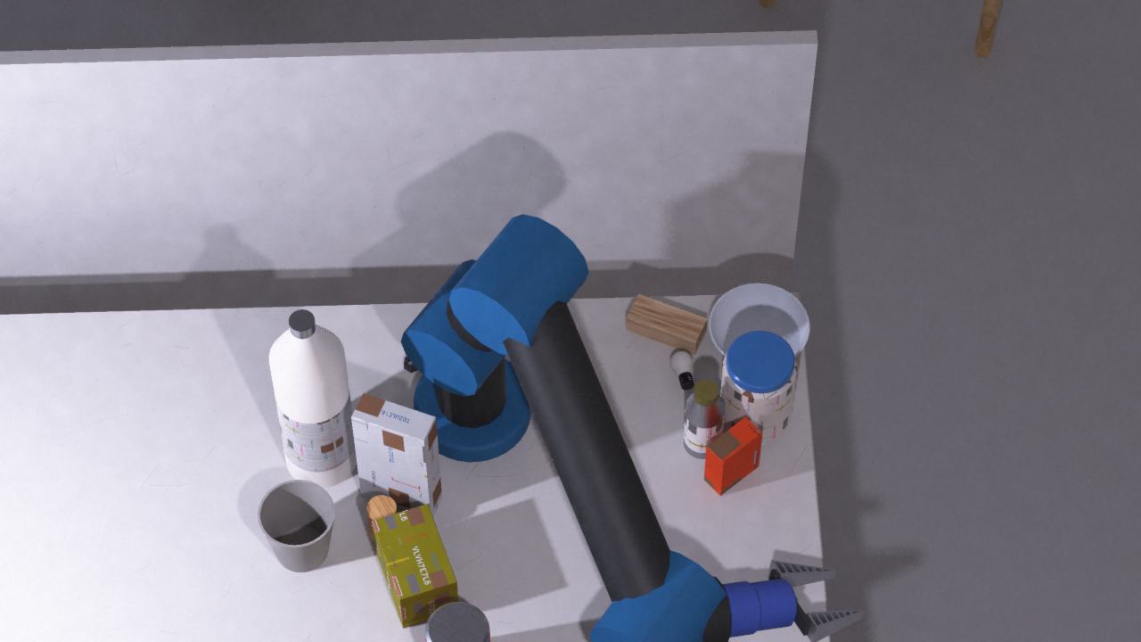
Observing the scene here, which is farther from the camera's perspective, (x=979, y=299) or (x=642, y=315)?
(x=979, y=299)

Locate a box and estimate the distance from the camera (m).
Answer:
(397, 453), 3.430 m

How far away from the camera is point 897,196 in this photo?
4832 mm

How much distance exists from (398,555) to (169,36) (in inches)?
71.62

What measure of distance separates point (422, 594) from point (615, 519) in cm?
28.9

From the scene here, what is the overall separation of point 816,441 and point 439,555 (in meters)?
1.269

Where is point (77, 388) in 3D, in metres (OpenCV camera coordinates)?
(-0.613, 0.084, 3.647)

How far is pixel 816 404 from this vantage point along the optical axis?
4617 millimetres

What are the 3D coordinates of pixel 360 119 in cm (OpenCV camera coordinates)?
(-25.9, -24.8, 361.4)

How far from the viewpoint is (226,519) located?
11.637 ft

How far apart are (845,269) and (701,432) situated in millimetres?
1270

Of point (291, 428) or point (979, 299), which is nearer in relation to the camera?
point (291, 428)

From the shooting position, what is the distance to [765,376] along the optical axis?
3500 millimetres

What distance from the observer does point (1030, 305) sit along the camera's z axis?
4.717 m

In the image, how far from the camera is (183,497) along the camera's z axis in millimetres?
3563

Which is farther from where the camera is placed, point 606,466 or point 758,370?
point 758,370

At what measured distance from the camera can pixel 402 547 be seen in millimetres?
3441

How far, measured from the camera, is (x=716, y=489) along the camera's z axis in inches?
140.24
